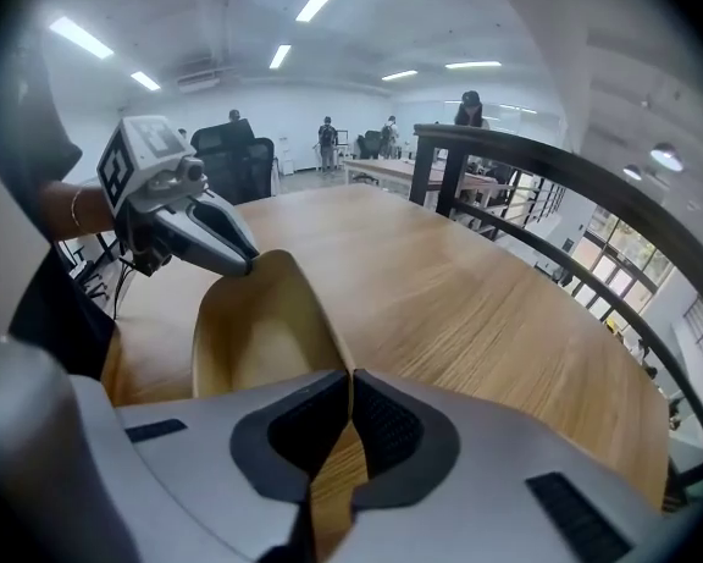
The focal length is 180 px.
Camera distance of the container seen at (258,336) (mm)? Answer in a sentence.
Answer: Looking through the camera, the container seen at (258,336) is about 167 mm away.
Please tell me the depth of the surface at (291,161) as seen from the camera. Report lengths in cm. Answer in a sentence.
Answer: Relative to the camera, the surface at (291,161) sits at a depth of 480.4 cm.
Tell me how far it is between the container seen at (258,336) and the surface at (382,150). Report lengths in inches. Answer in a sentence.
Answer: In the real scene, the container seen at (258,336) and the surface at (382,150) are separated by 183.1 in, point to point.
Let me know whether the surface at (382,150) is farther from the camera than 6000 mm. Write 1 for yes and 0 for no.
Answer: 0
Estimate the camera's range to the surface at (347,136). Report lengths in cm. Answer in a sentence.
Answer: The camera is separated from the surface at (347,136) by 494.3 cm.
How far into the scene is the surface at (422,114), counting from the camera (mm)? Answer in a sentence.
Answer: The camera sees the surface at (422,114) at a depth of 3991 mm.
